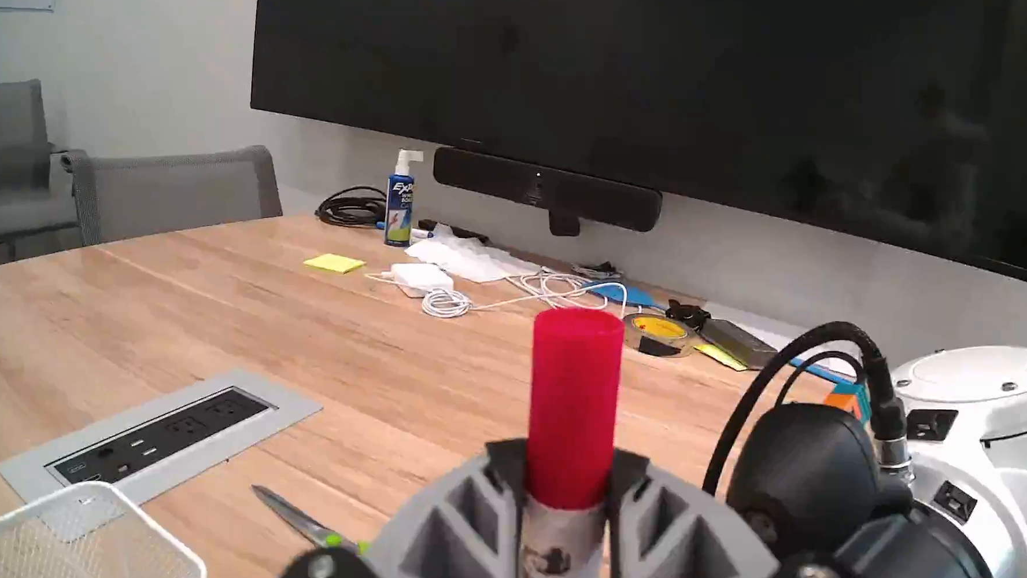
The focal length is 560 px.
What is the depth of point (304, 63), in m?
1.195
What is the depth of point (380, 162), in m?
1.329
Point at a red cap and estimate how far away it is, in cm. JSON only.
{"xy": [578, 341], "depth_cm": 9.8}
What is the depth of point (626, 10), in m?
0.931
